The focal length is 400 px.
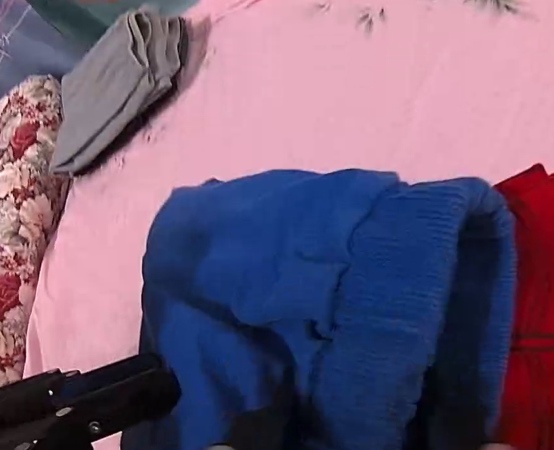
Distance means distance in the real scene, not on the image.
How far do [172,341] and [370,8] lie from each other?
0.305 meters

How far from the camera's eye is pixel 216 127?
365 millimetres

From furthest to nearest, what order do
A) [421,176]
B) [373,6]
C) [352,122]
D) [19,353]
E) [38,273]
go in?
[38,273] > [19,353] > [373,6] > [352,122] > [421,176]

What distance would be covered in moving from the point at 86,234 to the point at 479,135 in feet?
1.513

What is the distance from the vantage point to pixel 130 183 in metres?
0.444

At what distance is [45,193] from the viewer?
61.5 cm

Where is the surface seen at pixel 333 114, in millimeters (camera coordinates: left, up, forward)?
(-36, 76, 266)

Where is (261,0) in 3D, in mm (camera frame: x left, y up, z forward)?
(34, 287, 455)

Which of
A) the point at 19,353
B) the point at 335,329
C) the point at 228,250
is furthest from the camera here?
the point at 19,353

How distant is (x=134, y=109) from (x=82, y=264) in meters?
0.193

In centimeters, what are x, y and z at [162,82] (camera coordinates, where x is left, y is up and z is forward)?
(13.7, 16.4, 42.8)

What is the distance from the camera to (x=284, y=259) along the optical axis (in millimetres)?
124

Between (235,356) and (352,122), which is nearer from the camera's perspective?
(235,356)

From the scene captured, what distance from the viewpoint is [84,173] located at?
0.594 meters

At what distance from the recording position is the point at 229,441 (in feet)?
0.263

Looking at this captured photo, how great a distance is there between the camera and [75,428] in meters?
0.125

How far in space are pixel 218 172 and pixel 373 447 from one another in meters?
0.269

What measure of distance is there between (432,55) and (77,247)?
460 mm

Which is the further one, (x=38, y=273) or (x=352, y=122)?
(x=38, y=273)

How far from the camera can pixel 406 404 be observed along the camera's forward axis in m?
0.083

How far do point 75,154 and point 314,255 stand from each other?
0.504 metres

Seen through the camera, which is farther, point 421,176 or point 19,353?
point 19,353

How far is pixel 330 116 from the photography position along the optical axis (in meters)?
0.268
